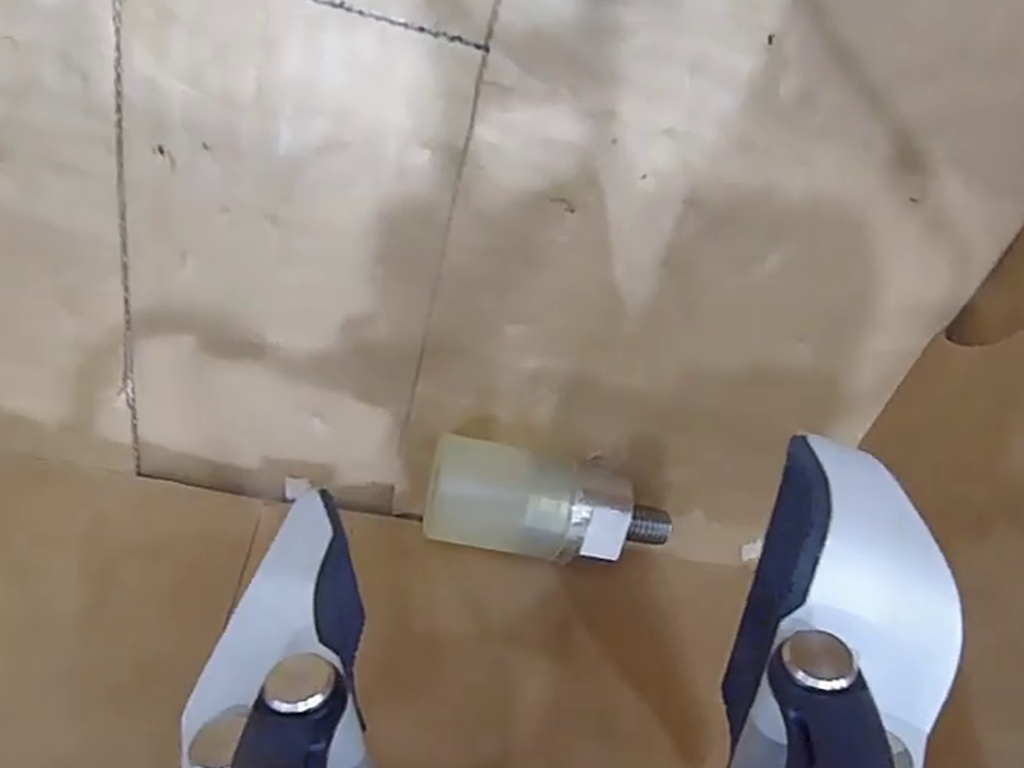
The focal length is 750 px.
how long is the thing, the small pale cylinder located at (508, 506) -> The longest side of the small pale cylinder located at (508, 506) is approximately 6.1 cm.
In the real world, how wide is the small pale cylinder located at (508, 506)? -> A grasp on the small pale cylinder located at (508, 506) requires a jaw opening of about 2.4 cm.
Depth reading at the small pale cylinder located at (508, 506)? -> The distance from the camera to the small pale cylinder located at (508, 506) is 17.2 cm.
